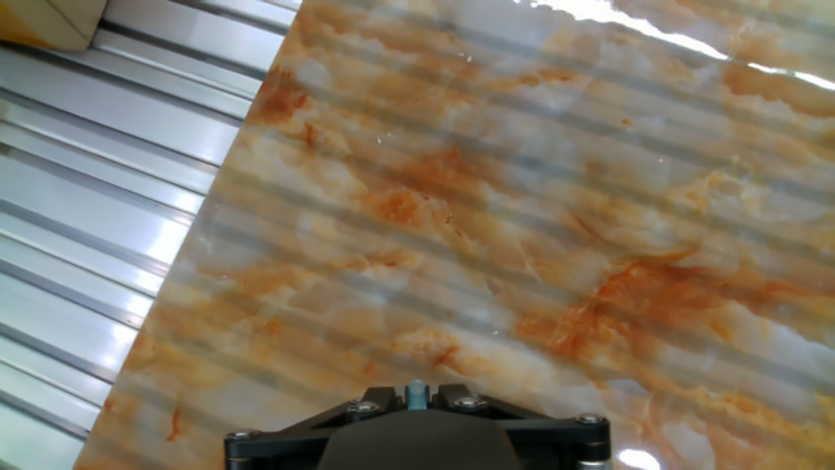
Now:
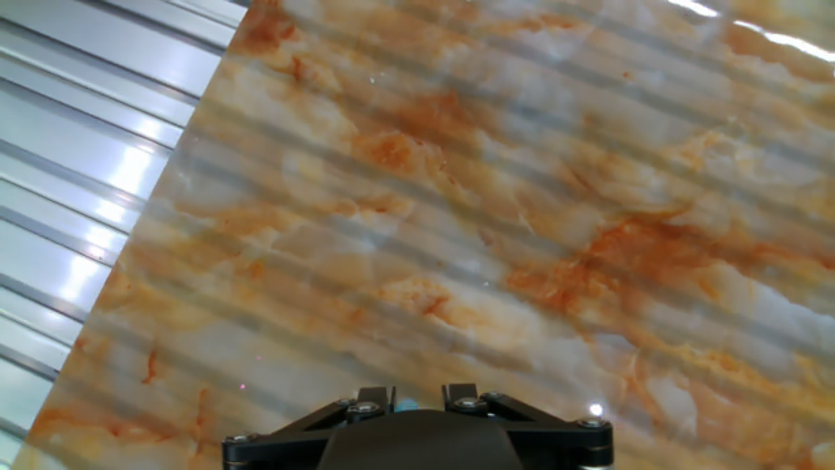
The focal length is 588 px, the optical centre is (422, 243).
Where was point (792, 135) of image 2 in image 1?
[797, 171]
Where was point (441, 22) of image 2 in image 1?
[444, 83]
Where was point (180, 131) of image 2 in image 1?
[202, 199]
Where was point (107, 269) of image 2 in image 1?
[136, 332]
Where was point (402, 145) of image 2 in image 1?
[409, 200]
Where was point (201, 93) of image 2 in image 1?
[221, 162]
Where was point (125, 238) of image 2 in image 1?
[152, 302]
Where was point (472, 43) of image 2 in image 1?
[473, 101]
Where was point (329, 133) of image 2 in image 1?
[340, 193]
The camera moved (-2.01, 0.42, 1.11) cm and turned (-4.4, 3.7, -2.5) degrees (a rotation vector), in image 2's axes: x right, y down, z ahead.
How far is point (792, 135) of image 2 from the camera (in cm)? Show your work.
Same point in image 1: (797, 171)
Lens distortion: small
Without the rotation = (797, 171) rotated by (4.4, -3.7, 2.5) degrees = (753, 144)
Disparity in x = 753 − 792 = -39 px
Pixels from centre = 753 − 422 = 331 px
Depth = (focal length × move right − pixels from centre × move ahead) ÷ disparity = (588 × (-2.01) − 331 × 1.11) ÷ (-39) = (-1181.88 − 367.41) ÷ (-39) = -1549.29 ÷ (-39) = 39.7 cm
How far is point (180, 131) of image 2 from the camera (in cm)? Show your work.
Same point in image 1: (202, 199)
Lens distortion: small
Without the rotation = (202, 199) rotated by (4.4, -3.7, 2.5) degrees = (158, 141)
Disparity in x = 158 − 180 = -22 px
Pixels from centre = 158 − 422 = -264 px
Depth = (focal length × move right − pixels from centre × move ahead) ÷ disparity = (588 × (-2.01) − (-264) × 1.11) ÷ (-22) = (-1181.88 − (-293.04)) ÷ (-22) = -888.84 ÷ (-22) = 40.4 cm
